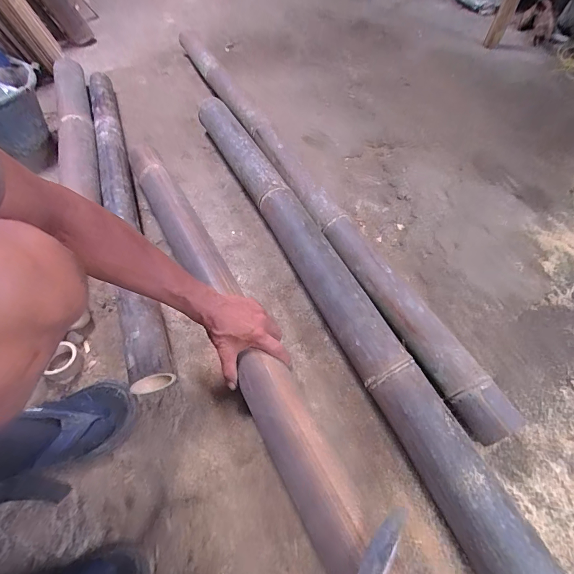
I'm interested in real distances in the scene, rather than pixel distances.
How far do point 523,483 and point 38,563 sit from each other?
68.4 cm

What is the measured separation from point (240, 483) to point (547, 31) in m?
1.778

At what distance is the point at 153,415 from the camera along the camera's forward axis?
1.826 ft

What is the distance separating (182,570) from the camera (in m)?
0.438

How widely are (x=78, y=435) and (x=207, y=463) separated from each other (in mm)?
199

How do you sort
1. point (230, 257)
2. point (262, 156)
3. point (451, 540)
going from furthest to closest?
point (262, 156)
point (230, 257)
point (451, 540)

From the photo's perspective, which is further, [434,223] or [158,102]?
[158,102]

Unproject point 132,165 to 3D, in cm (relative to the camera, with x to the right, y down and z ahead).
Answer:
(-37.8, -29.7, 81.0)

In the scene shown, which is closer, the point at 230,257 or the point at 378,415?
the point at 378,415

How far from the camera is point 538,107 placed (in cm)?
95.3

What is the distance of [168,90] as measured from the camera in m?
1.110

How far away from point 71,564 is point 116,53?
1676mm

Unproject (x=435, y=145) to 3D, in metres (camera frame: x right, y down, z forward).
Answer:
(0.405, -0.385, 0.901)

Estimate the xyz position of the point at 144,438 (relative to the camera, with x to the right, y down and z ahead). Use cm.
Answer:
(-23.0, 24.5, 53.4)

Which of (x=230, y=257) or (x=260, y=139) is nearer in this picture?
(x=230, y=257)

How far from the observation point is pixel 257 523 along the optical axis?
474mm

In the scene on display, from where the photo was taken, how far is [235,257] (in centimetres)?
73.3

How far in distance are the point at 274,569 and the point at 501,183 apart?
949 millimetres

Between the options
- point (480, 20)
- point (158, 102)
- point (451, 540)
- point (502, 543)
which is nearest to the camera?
point (502, 543)

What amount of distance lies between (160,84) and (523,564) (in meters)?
1.445

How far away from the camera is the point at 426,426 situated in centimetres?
45.3

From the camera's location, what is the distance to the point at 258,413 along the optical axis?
0.496 meters

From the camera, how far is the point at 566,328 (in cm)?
62.8
